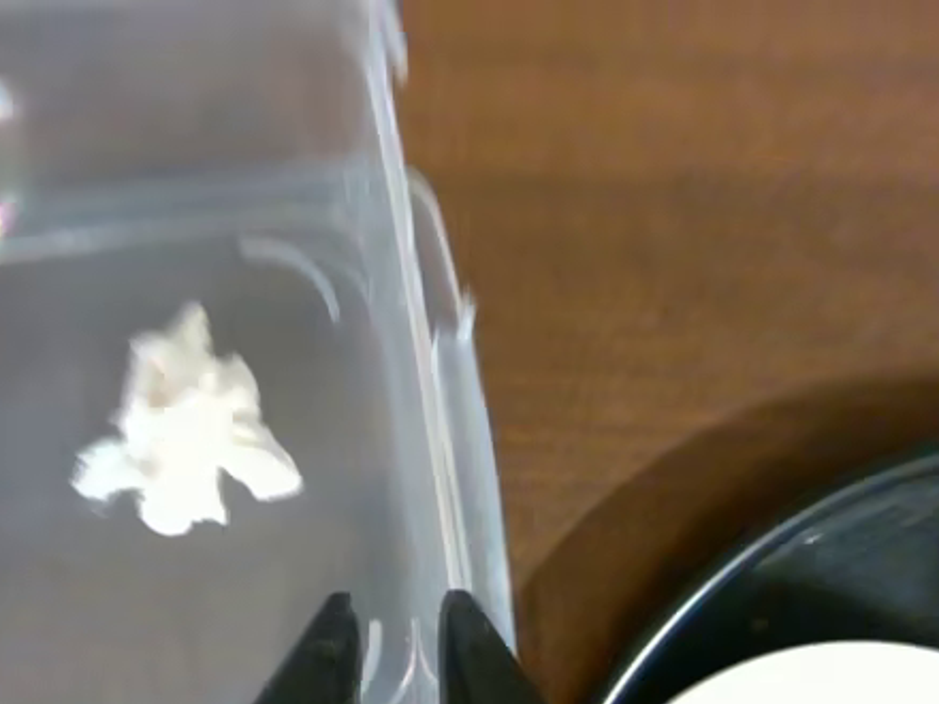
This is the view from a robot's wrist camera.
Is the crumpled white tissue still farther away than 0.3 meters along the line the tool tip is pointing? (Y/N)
N.
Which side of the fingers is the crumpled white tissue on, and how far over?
0.07 meters left.
